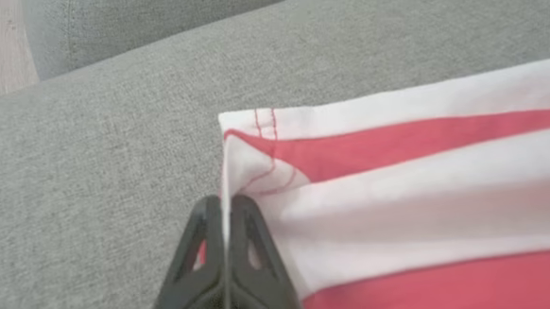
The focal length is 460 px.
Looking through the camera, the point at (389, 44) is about 7.3 inches away.
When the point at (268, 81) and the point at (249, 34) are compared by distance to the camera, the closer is the point at (268, 81).
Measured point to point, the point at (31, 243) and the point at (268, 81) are 3.9 inches apart.
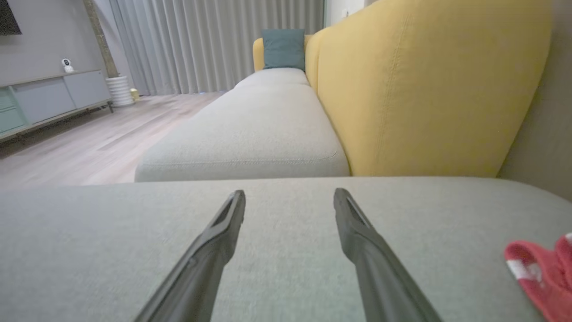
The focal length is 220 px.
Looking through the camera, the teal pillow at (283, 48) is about 92.8 inches away.
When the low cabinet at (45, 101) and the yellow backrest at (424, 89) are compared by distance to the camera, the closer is the yellow backrest.
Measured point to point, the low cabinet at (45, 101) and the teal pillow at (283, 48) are 90.0 inches apart.
